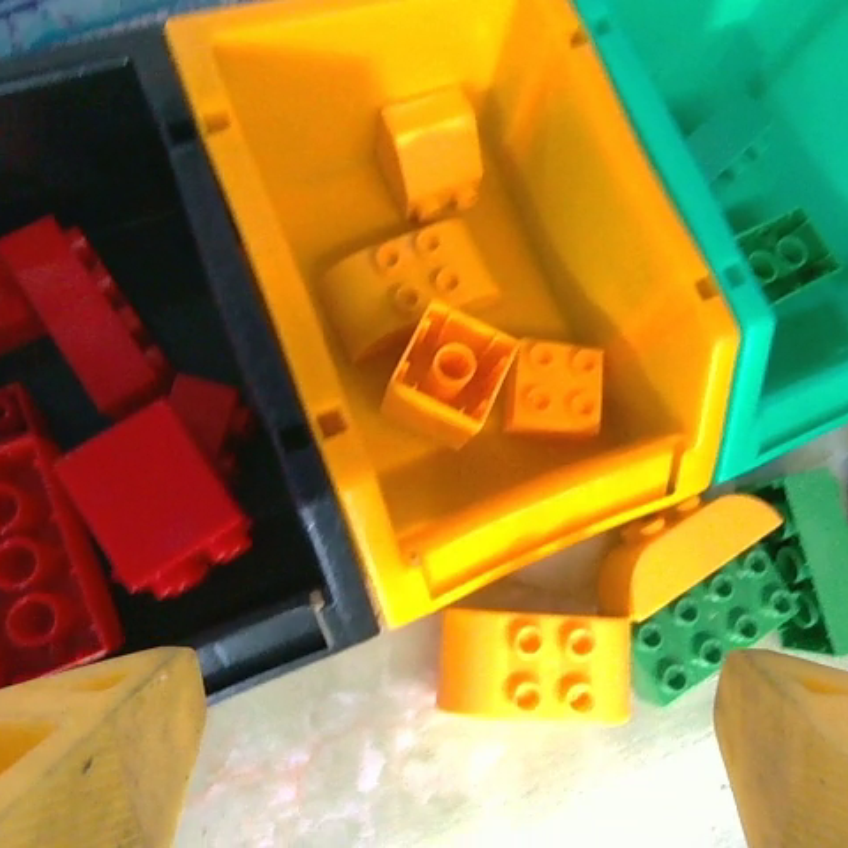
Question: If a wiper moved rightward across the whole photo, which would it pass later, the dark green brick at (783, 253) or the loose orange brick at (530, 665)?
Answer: The dark green brick.

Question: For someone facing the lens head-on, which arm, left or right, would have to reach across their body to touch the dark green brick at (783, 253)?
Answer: Right.

